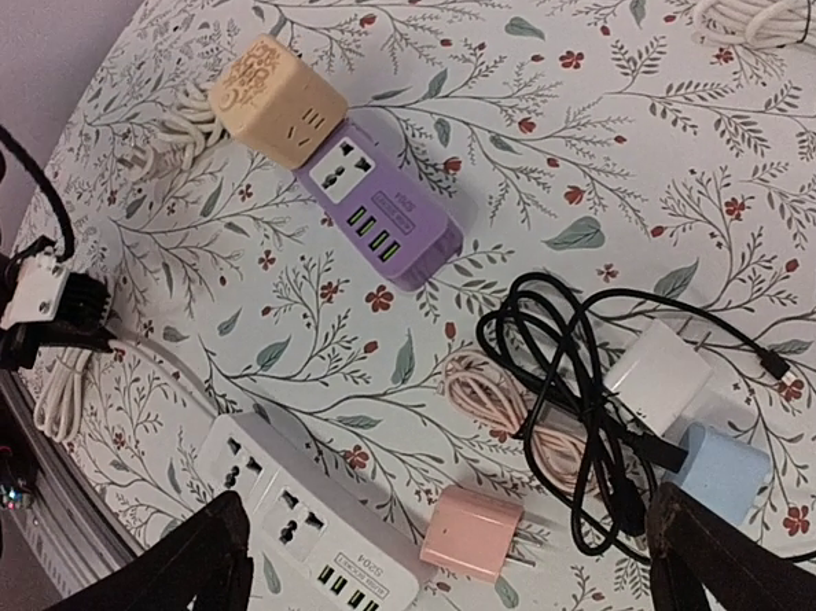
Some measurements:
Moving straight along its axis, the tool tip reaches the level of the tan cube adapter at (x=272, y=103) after 184 mm.
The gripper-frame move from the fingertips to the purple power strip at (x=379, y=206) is 35 mm left, 15 mm up and 189 mm forward.
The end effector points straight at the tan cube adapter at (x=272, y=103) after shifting 90 mm left and 77 mm up.
